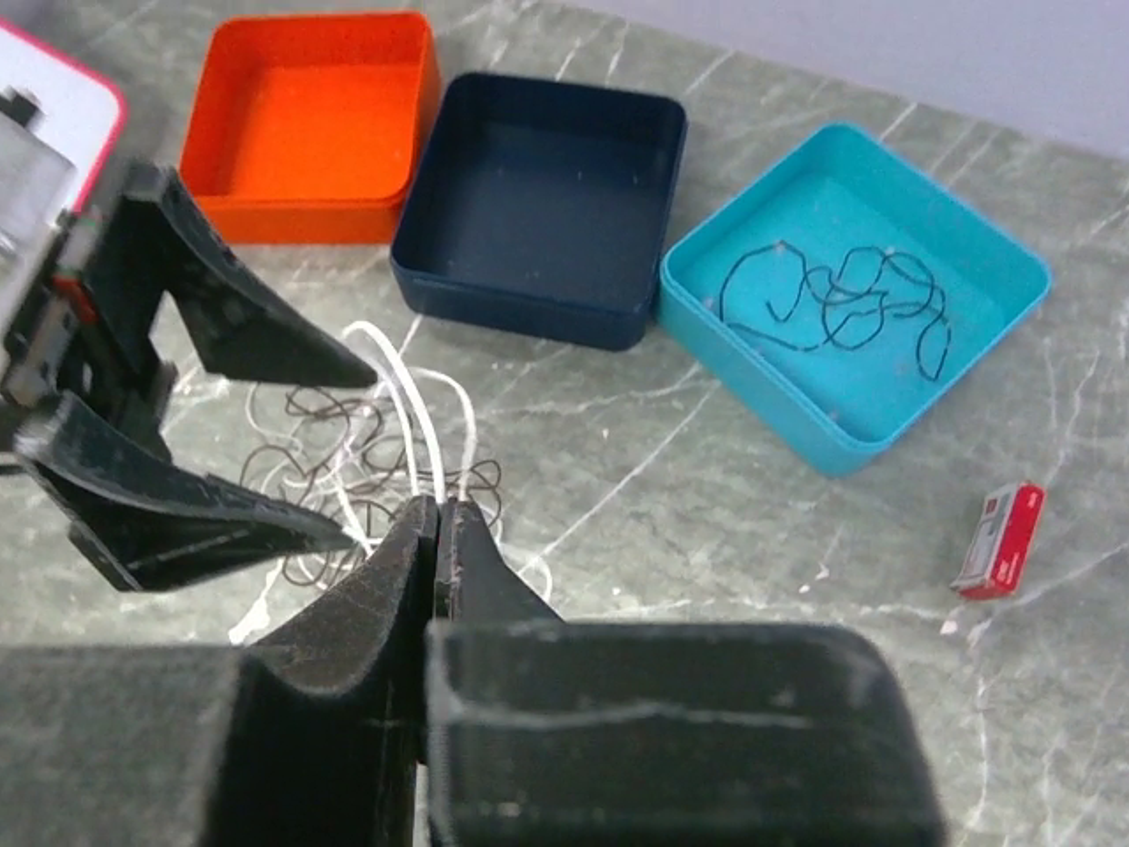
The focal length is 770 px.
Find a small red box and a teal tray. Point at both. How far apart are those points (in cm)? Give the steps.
Small red box: at (995, 537), depth: about 45.1 cm
Teal tray: at (900, 369), depth: about 52.2 cm
Offset across the image: about 10.6 cm
Depth offset = 52.2 - 45.1 = 7.1 cm
Distance = sqrt(offset across the image^2 + depth offset^2) = sqrt(10.6^2 + 7.1^2) = 12.8 cm
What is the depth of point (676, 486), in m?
0.514
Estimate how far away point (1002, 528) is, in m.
0.451
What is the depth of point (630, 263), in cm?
57.3
